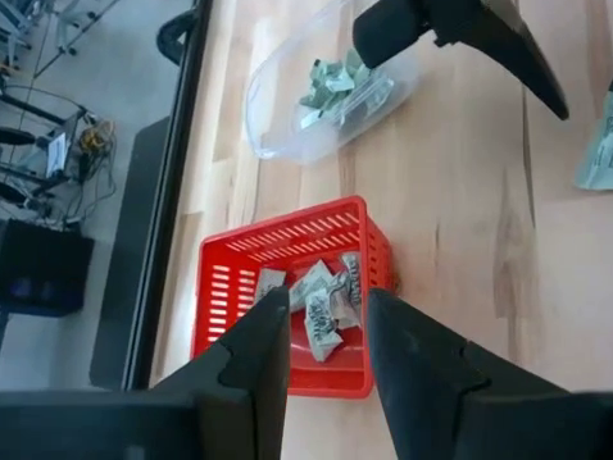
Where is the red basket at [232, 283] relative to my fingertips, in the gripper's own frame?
5.9 centimetres to the left, 9.8 centimetres down, 20.7 centimetres forward

